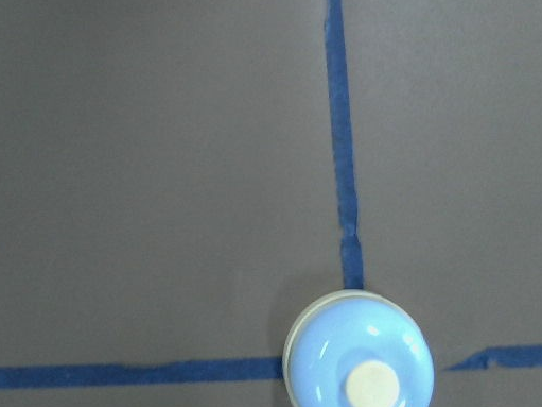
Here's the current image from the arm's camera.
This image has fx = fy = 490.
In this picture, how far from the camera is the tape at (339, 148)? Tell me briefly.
Its depth is about 24.1cm.
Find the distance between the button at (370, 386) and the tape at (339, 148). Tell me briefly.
11.0cm or so.
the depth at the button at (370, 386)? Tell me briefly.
About 18.7cm from the camera.
